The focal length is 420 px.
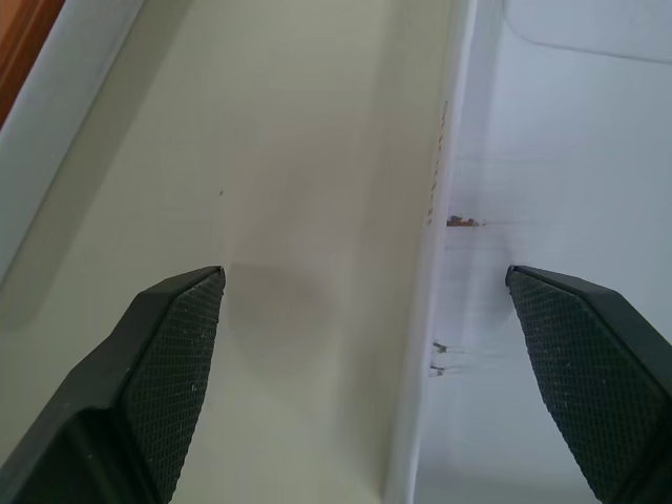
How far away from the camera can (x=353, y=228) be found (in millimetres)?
112

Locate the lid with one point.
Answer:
(441, 263)

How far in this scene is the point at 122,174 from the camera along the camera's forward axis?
0.113 meters

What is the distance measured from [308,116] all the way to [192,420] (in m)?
0.082

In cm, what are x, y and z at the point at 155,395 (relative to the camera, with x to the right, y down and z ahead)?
(-2.7, 2.2, 6.3)

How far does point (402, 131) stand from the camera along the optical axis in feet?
0.378

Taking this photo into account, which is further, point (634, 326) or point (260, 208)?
point (260, 208)

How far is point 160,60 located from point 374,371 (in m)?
0.104

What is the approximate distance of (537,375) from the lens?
0.089 m

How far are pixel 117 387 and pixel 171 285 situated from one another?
0.027 metres

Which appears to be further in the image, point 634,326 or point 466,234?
point 466,234

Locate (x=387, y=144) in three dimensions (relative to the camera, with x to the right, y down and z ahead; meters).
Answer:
(0.016, -0.030, 0.115)

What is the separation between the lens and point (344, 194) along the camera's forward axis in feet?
0.372

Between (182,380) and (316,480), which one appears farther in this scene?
(316,480)

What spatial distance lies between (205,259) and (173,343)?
43 mm

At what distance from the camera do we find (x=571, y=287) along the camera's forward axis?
7.8cm

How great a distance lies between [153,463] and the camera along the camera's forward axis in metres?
0.062

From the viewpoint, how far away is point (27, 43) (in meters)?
0.092
